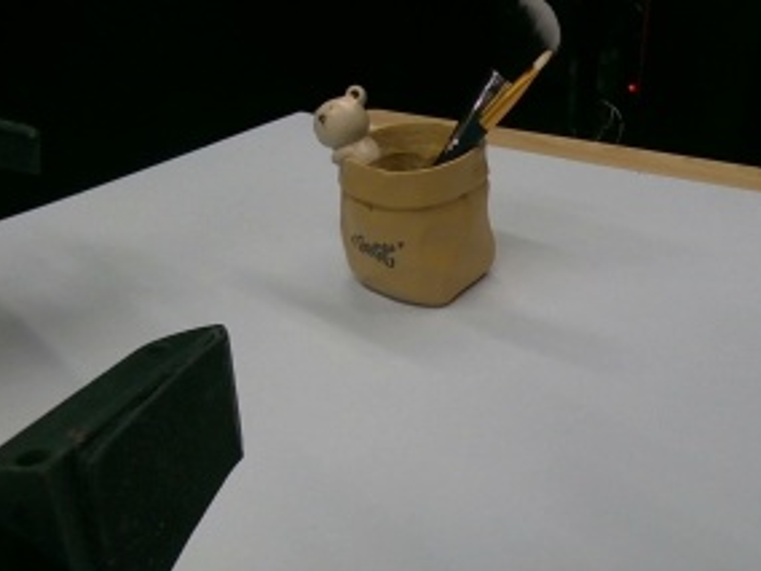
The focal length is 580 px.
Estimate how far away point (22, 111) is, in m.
1.055
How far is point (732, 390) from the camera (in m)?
0.242
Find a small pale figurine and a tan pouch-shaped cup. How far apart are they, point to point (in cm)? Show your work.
Small pale figurine: pixel (341, 113), depth ≈ 27.7 cm
Tan pouch-shaped cup: pixel (419, 245), depth ≈ 28.7 cm
Gap in the image plane ≈ 7.1 cm
Depth gap = 28.7 - 27.7 = 1.0 cm
Distance = √(gap in the image plane² + depth gap²) = √(7.1² + 1.0²) = 7.2 cm
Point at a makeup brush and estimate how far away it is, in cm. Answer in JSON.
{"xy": [513, 41], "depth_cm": 26.5}
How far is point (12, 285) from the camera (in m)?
0.365
